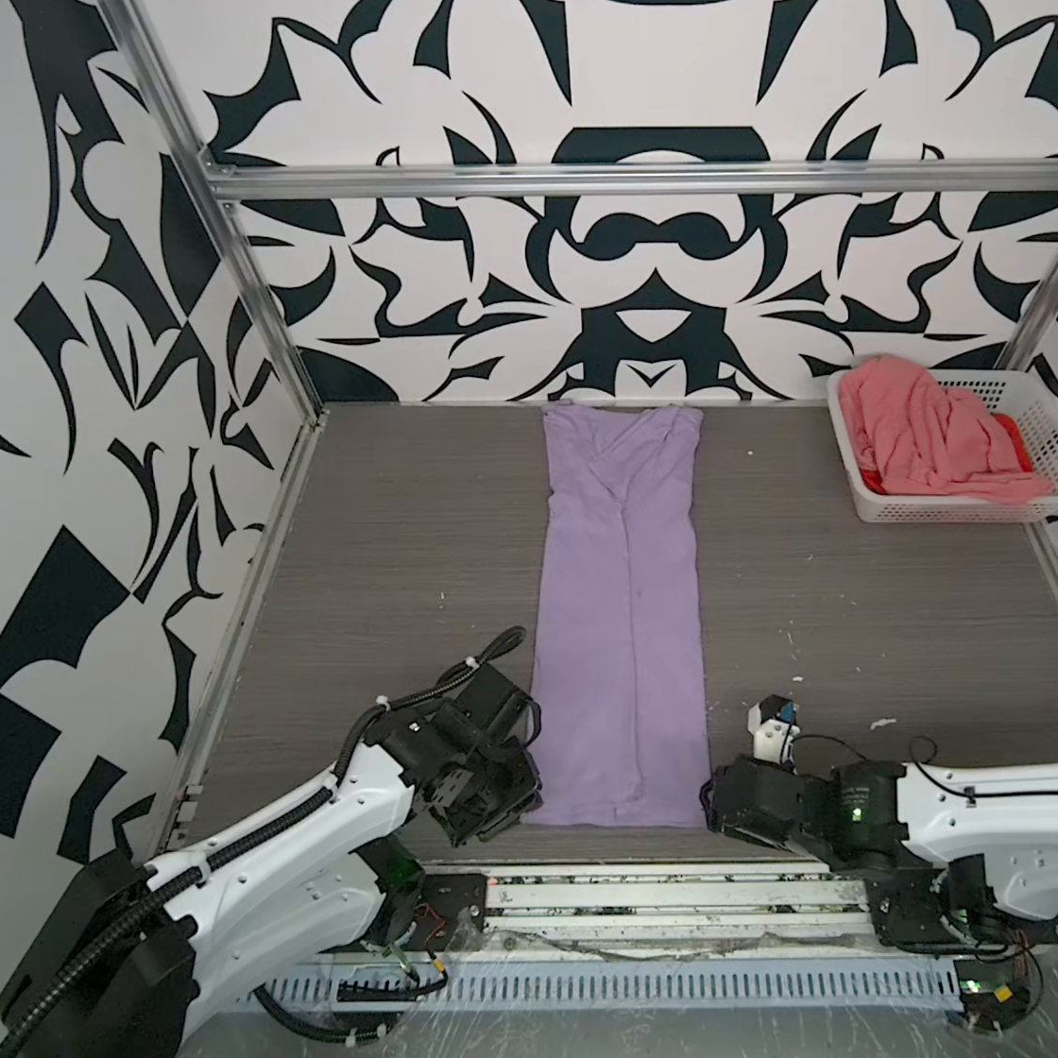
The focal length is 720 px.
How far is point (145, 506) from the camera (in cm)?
87.1
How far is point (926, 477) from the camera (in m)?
1.040
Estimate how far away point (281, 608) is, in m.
1.036
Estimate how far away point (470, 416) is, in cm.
122.8
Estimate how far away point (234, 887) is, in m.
0.456
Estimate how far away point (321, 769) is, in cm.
54.7
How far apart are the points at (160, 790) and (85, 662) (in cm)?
21.7
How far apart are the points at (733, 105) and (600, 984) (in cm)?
100.4
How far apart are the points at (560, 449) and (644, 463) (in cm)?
13.9
